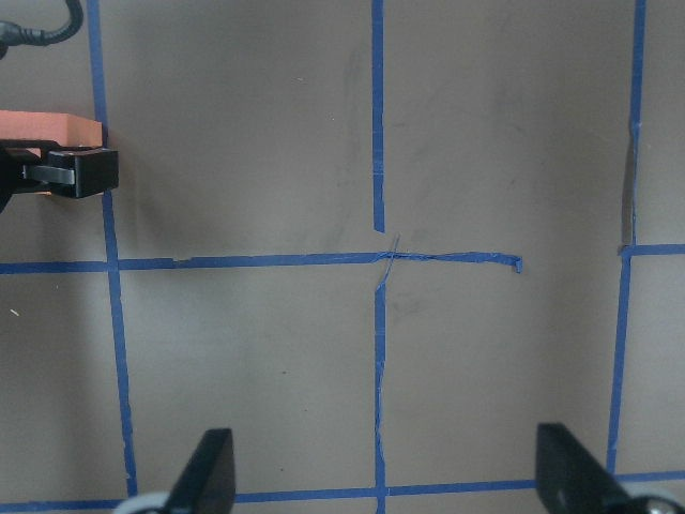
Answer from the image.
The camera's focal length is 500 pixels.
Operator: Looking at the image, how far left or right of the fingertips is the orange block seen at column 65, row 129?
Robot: Left: 0.225 meters.
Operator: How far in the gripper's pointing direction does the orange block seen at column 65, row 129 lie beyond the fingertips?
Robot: Around 0.228 meters.
